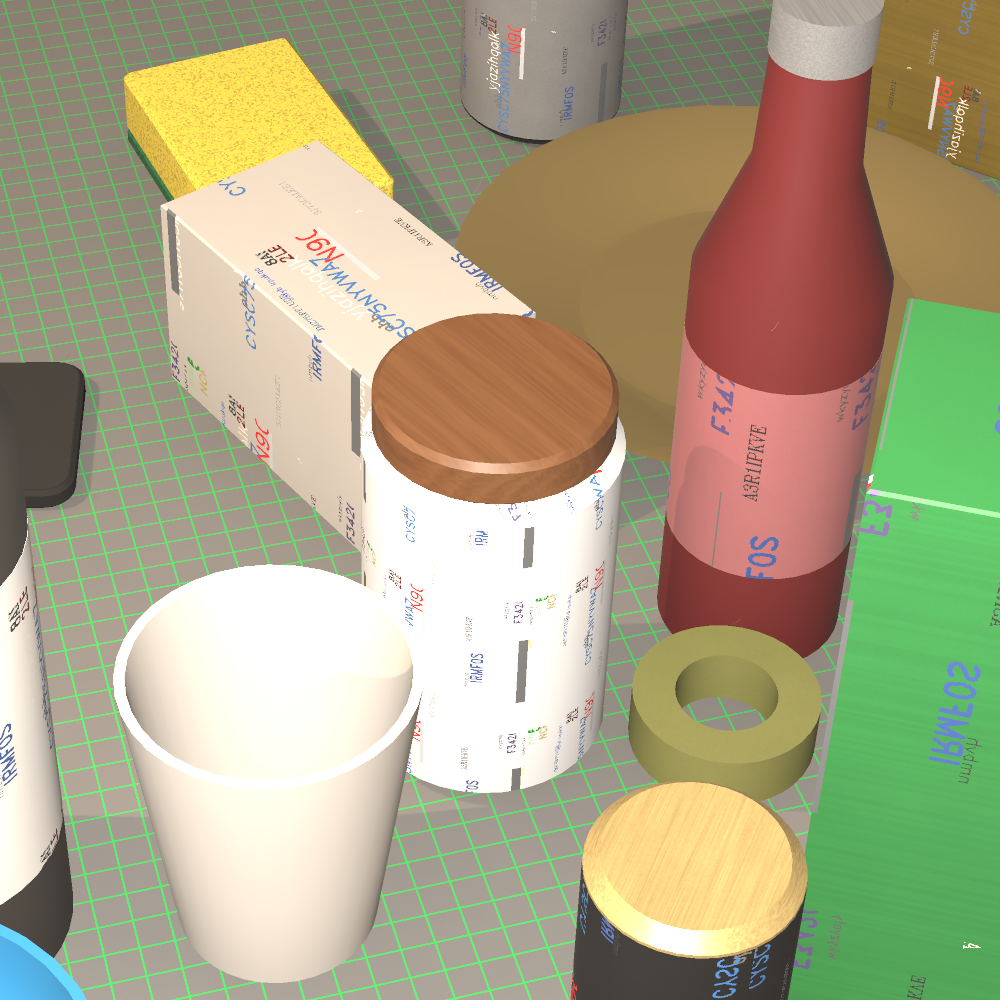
* **object length the cup located at (272, 714):** 12 centimeters.
* **estimated width of the jar located at (496, 540):** 7 centimeters.
* **grip width for the cup located at (272, 714):** 8 centimeters.
* **the jar located at (496, 540) tip-to-tip length:** 15 centimeters.
